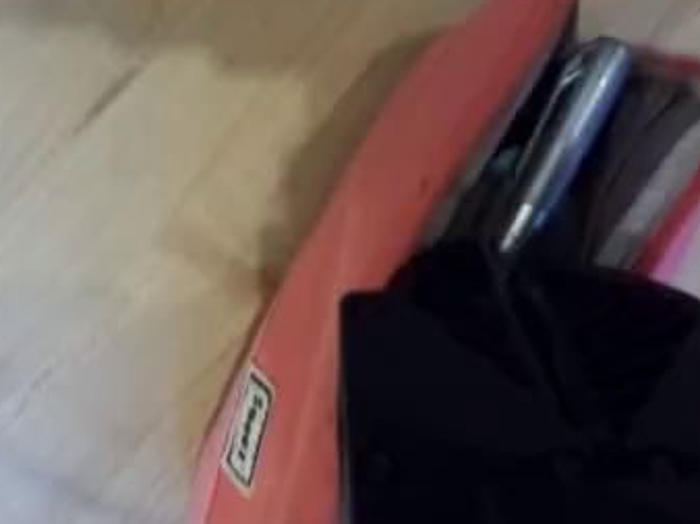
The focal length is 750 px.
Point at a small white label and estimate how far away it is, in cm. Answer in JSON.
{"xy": [257, 390], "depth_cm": 22.5}
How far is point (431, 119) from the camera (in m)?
0.20
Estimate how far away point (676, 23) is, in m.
0.29
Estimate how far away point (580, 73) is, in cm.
19.2
